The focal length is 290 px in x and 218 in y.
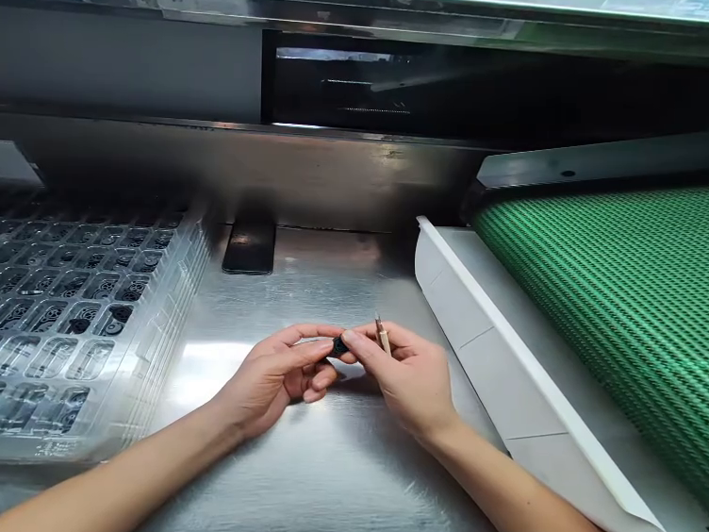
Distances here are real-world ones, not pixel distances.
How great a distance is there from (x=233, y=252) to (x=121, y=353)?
26.7cm

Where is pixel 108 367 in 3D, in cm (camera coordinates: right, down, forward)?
(-22.1, 12.2, 21.7)

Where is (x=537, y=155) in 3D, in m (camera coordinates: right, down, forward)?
(0.232, -0.191, 0.465)

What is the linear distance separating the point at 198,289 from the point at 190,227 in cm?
12.0

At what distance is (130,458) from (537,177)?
0.604 meters

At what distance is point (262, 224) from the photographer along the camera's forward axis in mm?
541

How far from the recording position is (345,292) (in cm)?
46.2

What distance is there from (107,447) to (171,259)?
0.845ft

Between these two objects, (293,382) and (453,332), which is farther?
(453,332)

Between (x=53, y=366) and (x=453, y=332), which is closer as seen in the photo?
(x=53, y=366)

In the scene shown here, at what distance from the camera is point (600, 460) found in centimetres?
24.0

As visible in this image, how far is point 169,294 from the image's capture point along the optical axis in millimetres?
298

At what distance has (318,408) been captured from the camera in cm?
30.3

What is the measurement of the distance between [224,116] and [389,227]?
380mm

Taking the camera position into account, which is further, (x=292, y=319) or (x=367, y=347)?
(x=292, y=319)

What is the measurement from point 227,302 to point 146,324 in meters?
0.131

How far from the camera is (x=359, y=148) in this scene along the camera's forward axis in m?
0.444

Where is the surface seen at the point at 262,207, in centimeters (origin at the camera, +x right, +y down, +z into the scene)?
(-18.1, -15.2, 55.5)

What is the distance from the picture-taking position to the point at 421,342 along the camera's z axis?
0.286 metres

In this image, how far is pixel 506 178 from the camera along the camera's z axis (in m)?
0.461

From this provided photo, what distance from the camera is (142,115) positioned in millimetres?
349
